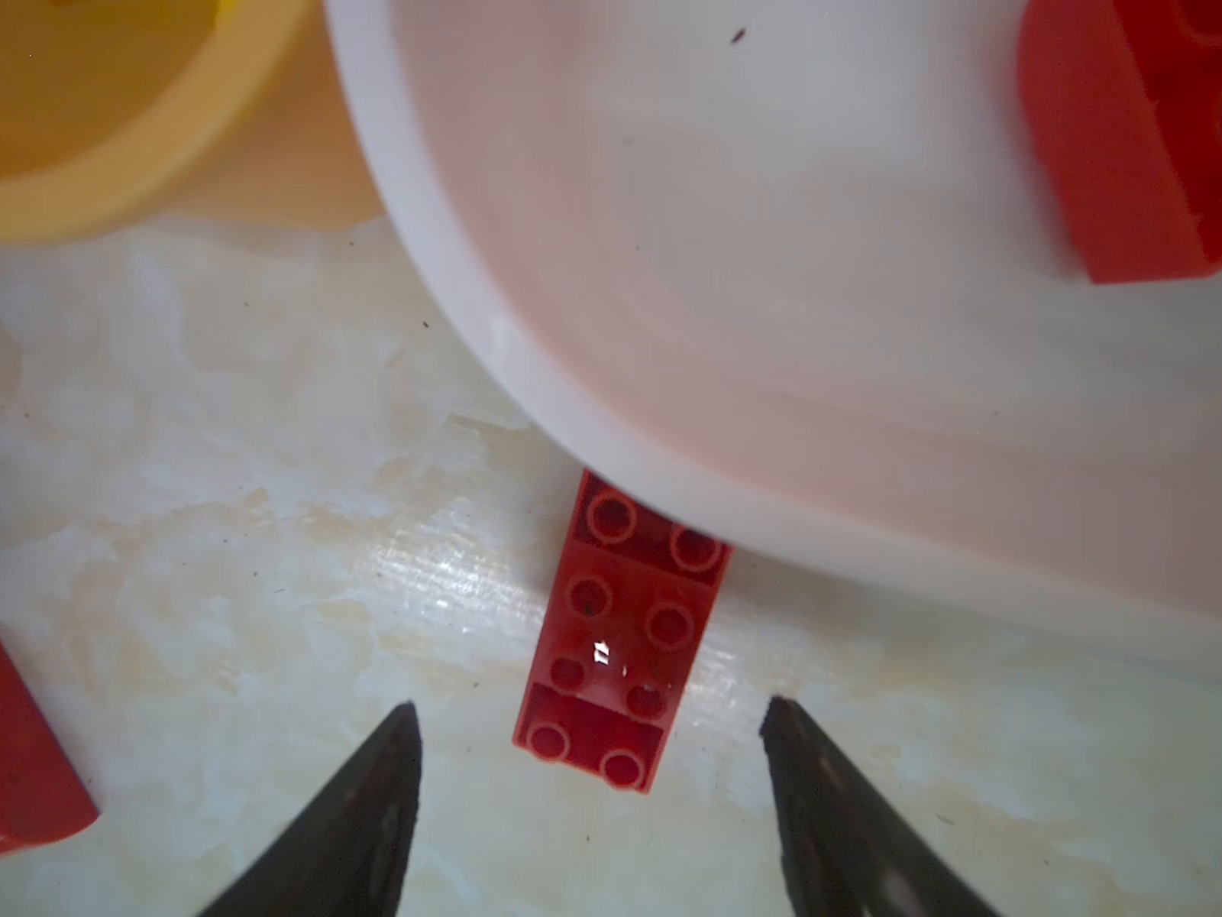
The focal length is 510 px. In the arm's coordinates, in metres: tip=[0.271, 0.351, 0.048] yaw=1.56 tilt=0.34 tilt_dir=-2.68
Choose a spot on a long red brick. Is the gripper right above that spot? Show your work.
Long red brick: pixel (619, 635)
Where the gripper would land: (596, 689)
Gap right in the image ≈ 0.004 m
Gap up in the image ≈ 0.011 m
Image right, in the arm's axes = (cos(yaw), sin(yaw)) = (cos(1.56), sin(1.56)) = (0.011, 1.000)
Image up, in the arm's axes = (-sin(yaw), cos(yaw)) = (-1.000, 0.011)
Move = gap right * image right + gap up * image up = 0.004 * (0.011, 1.000) + 0.011 * (-1.000, 0.011) = (-0.011, 0.004) m
New position = tip + move = (0.271, 0.351) + (-0.011, 0.004) = (0.260, 0.355) m
Length of the move = sqrt((-0.011)^2 + 0.004^2) = 0.012 m
Lined up (within 0.02 m)? 0.012 < 0.02, so yes
